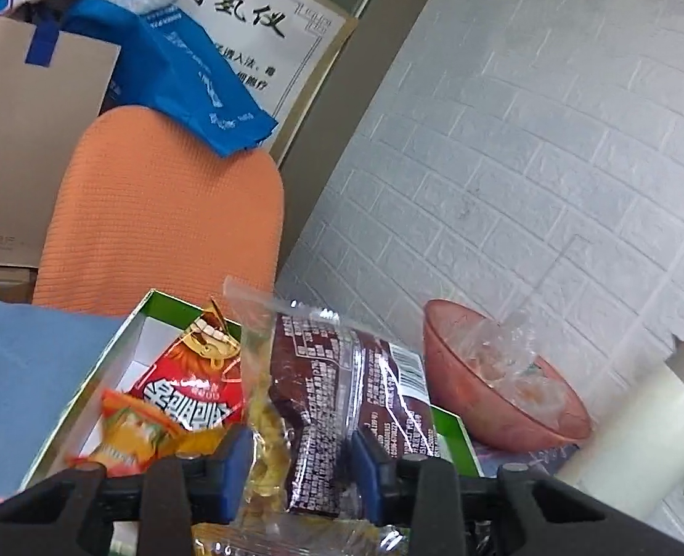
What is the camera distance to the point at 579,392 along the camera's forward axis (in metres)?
0.569

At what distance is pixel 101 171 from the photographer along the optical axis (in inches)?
20.41

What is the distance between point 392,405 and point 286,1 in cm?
88.5

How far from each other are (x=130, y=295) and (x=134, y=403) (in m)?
0.374

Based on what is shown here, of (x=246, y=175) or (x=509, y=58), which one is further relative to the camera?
(x=509, y=58)

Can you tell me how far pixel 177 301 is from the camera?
0.311m

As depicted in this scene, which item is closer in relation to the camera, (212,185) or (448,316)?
(448,316)

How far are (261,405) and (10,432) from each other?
0.613 feet

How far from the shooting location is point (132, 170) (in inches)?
21.45

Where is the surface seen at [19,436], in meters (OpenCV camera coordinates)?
(-0.190, 0.090, 0.211)

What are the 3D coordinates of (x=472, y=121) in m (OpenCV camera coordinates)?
(0.242, -0.291, 0.794)

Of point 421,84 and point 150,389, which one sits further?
point 421,84

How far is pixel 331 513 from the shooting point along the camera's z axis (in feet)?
0.415

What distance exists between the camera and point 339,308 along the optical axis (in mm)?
973

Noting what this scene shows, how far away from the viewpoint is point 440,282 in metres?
0.790

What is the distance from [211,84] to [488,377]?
0.616 metres

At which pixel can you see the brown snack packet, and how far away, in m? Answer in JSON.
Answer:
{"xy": [333, 392], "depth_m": 0.158}

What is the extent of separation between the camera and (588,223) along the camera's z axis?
60.4cm
